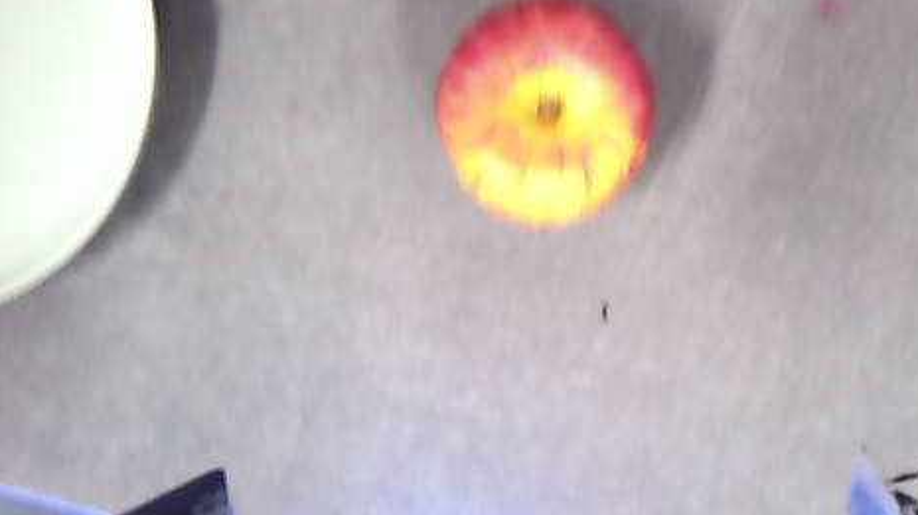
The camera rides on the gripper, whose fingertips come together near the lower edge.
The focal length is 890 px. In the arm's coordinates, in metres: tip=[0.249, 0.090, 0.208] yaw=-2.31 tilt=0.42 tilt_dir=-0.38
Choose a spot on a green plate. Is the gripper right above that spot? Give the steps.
Green plate: pixel (2, 73)
Going straight down, the gripper lands at: (628, 404)
Error right in the picture ~ -0.252 m
Error up in the picture ~ 0.129 m
Picture right, in the arm's axes = (cos(yaw), sin(yaw)) = (cos(-2.31), sin(-2.31)) = (-0.674, -0.739)
Picture up, in the arm's axes = (-sin(yaw), cos(yaw)) = (0.739, -0.674)
Move = error right * picture right + error up * picture up = -0.252 * (-0.674, -0.739) + 0.129 * (0.739, -0.674) = (0.265, 0.099) m
Goal = tip + move = (0.249, 0.090) + (0.265, 0.099) = (0.514, 0.189) m
Length of the move = sqrt(0.265**2 + 0.099**2) = 0.283 m
Lined up (within 0.02 m)? 0.283 >= 0.02, so no
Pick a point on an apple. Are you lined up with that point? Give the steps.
Apple: pixel (545, 109)
Going straight down, the gripper lands at: (628, 404)
Error right in the picture ~ -0.023 m
Error up in the picture ~ 0.094 m
Picture right, in the arm's axes = (cos(yaw), sin(yaw)) = (cos(-2.31), sin(-2.31)) = (-0.674, -0.739)
Picture up, in the arm's axes = (-sin(yaw), cos(yaw)) = (0.739, -0.674)
Move = error right * picture right + error up * picture up = -0.023 * (-0.674, -0.739) + 0.094 * (0.739, -0.674) = (0.085, -0.046) m
Goal = tip + move = (0.249, 0.090) + (0.085, -0.046) = (0.334, 0.044) m
Length of the move = sqrt(0.085**2 + (-0.046)**2) = 0.097 m
Lined up (within 0.02 m)? 0.097 >= 0.02, so no
